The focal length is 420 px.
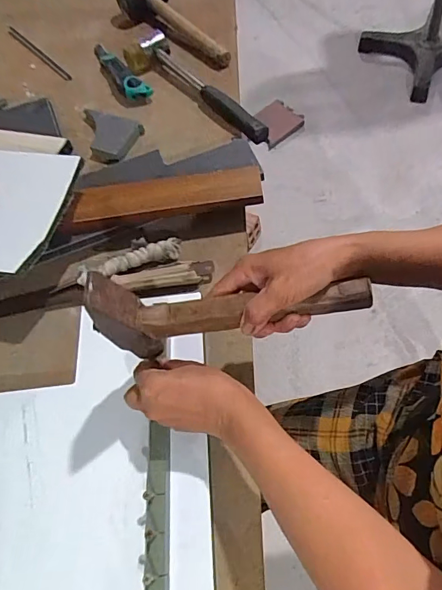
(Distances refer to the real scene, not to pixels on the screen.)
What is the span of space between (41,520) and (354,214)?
42.60 inches

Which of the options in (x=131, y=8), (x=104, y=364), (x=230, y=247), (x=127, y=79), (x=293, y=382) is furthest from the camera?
(x=293, y=382)

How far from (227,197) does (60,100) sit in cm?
37.2

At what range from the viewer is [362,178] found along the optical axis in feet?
4.171

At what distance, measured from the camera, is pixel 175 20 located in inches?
30.98

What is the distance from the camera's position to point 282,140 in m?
1.365

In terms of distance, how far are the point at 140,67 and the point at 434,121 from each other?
1.002 m

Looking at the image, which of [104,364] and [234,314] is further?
[104,364]

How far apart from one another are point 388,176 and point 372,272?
100.8cm

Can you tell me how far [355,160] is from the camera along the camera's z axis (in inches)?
51.31

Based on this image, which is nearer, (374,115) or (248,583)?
(248,583)

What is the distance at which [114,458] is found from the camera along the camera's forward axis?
450 mm

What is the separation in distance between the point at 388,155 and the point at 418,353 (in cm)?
64.2

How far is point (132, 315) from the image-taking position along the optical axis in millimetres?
379

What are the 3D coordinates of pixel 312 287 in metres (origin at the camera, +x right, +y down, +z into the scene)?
(0.082, -0.005, 0.360)

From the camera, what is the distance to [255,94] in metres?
1.480

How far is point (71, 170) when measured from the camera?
21.65 inches

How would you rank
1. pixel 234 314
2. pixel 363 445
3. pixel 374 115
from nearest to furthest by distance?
1. pixel 234 314
2. pixel 363 445
3. pixel 374 115

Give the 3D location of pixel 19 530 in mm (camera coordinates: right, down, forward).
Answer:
(-190, 233, 431)

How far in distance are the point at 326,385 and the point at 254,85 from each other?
3.439 feet

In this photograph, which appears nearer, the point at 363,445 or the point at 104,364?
the point at 363,445

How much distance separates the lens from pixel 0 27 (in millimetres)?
846

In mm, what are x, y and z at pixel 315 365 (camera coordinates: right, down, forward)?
(241, 181, 1020)
